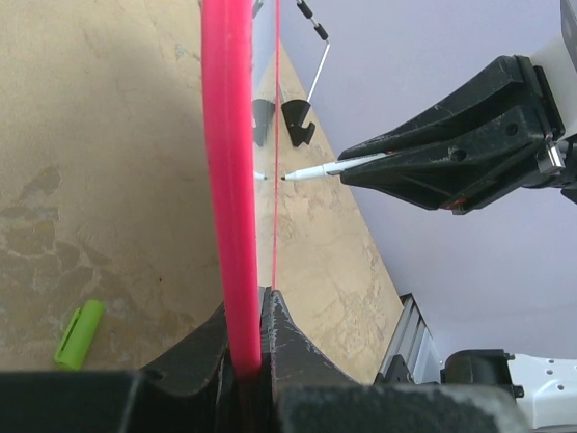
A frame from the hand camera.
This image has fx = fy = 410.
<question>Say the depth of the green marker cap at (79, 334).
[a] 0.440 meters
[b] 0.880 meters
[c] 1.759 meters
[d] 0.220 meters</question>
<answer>d</answer>
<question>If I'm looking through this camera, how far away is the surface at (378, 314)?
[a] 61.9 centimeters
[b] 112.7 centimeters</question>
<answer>a</answer>
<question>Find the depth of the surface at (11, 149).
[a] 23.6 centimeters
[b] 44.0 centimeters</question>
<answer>a</answer>
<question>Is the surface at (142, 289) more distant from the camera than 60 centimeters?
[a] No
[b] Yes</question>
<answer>a</answer>
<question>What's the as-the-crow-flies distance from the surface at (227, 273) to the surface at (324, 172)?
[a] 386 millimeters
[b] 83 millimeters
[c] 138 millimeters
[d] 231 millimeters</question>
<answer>d</answer>
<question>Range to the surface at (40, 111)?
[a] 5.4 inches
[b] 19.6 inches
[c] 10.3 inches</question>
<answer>c</answer>
